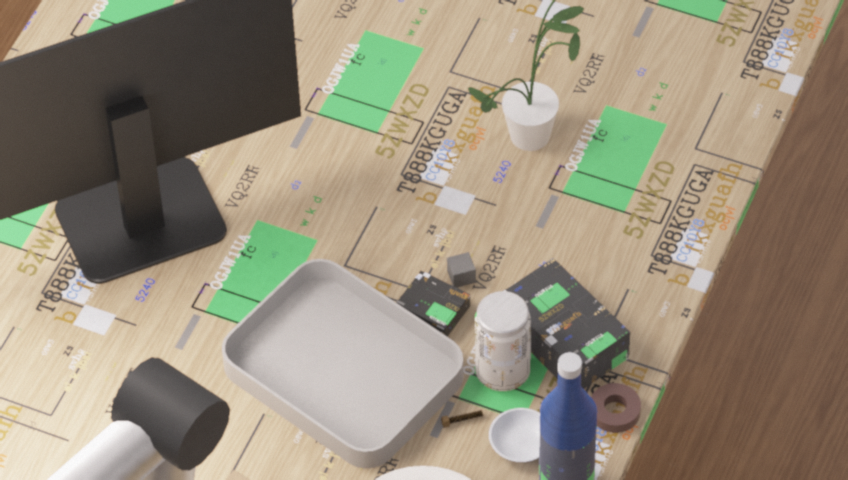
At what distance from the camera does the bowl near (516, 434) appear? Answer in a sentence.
The depth of the bowl near (516, 434) is 4.48 m.

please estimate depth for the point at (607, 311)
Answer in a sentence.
Along the camera's viewing axis, the point at (607, 311) is 4.53 m out.

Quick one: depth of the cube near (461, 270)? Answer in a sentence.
The image puts the cube near (461, 270) at a depth of 4.62 m.

